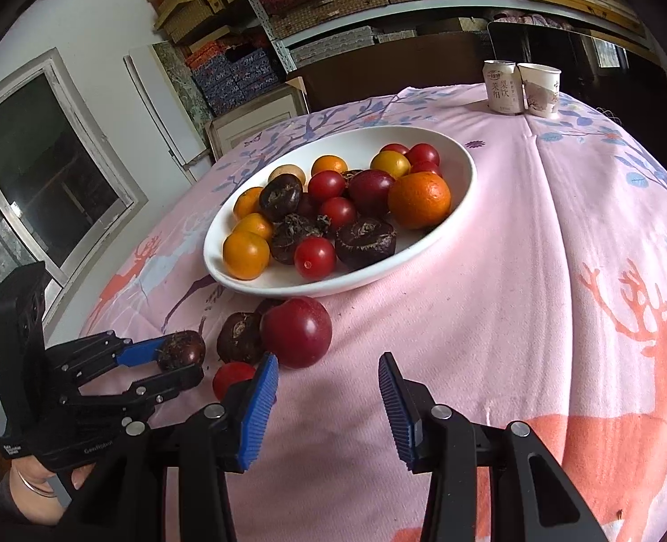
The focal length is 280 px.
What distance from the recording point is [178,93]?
46.08 inches

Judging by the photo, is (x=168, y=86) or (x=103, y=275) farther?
(x=168, y=86)

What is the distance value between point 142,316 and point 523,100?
632 millimetres

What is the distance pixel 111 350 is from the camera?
0.158 meters

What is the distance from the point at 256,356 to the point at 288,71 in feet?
4.574

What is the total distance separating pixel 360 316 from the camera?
0.560 ft

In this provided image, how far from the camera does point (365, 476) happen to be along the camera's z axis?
100mm

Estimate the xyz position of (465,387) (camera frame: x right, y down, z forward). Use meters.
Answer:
(0.065, 0.056, 0.115)

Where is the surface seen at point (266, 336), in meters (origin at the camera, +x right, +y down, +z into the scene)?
(-0.037, 0.036, 0.146)

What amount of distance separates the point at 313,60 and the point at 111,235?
1275 millimetres

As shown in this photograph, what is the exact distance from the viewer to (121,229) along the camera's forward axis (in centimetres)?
102.9

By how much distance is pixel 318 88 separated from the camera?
108.6cm

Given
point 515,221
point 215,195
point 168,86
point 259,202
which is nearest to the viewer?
point 515,221

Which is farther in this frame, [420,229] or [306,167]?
[306,167]

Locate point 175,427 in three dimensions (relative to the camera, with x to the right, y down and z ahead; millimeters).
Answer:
(-52, 50, 68)

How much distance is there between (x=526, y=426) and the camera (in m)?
0.061

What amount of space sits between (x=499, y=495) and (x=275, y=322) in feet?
0.425

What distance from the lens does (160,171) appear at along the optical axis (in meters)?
1.197

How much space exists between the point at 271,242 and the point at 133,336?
20.9 centimetres

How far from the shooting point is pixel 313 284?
0.152 meters

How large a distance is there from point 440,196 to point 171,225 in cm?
44.8

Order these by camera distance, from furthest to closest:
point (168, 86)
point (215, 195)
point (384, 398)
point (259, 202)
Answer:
1. point (168, 86)
2. point (215, 195)
3. point (259, 202)
4. point (384, 398)
